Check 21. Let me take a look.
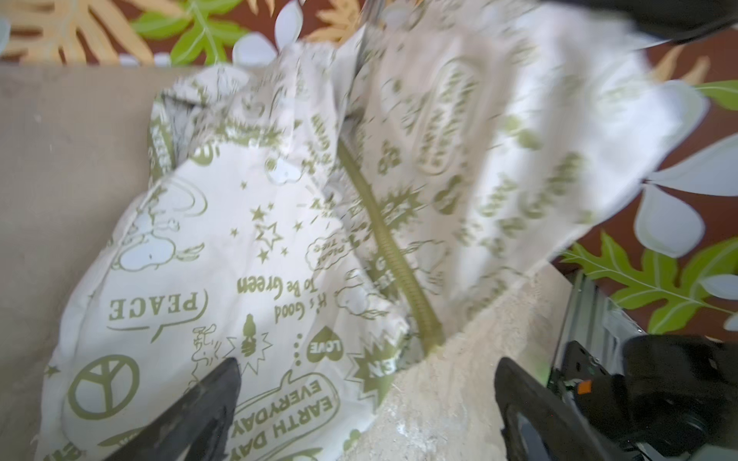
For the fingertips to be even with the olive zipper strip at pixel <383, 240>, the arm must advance 5 inches.
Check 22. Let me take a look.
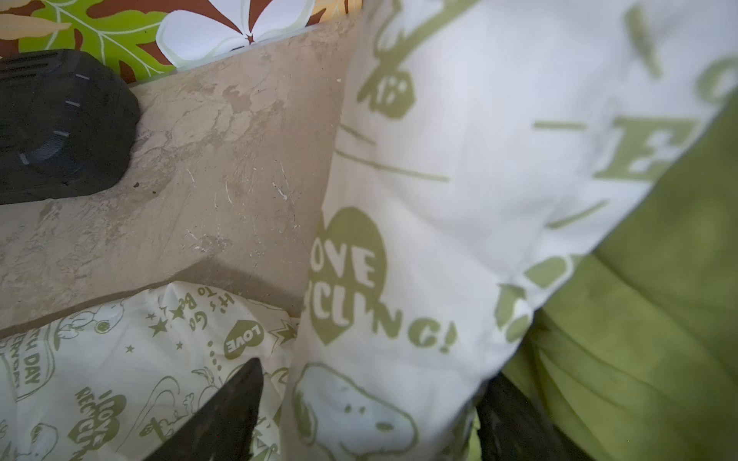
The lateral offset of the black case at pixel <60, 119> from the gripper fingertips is 11 inches to the left.
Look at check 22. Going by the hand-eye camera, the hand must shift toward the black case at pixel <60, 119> up.
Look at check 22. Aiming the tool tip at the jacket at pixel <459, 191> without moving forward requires 1 inch to the right and 3 inches up.
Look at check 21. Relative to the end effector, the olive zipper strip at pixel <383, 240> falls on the right.
